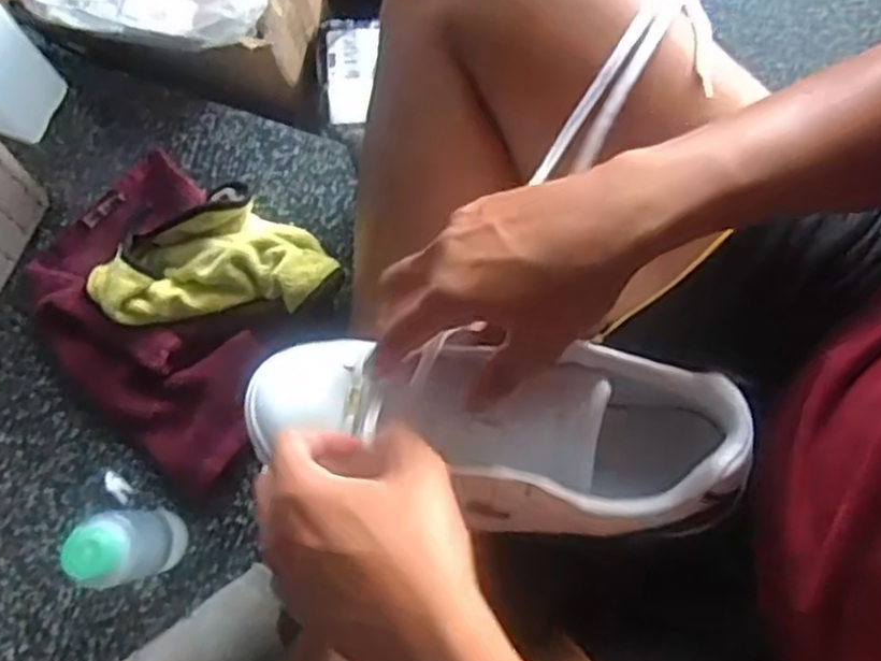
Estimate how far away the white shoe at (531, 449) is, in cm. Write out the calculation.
Edge pixels: (245, 430), (753, 443)
Physical size across the view ≈ 28.8 cm
Size in the image = √((753 - 245)² + (443 - 430)²) = 508 px
Focal length ≈ 810 px
Depth = focal length · physical size / size in the image = 810 · 28.8 / 508 = 45.9 cm
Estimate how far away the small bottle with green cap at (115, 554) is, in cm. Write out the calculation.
Edge pixels: (58, 561), (187, 532)
Physical size across the view ≈ 8.8 cm
Size in the image = √((187 - 58)² + (561 - 532)²) = 132 px
Depth = focal length · physical size / size in the image = 810 · 8.8 / 132 = 54.0 cm
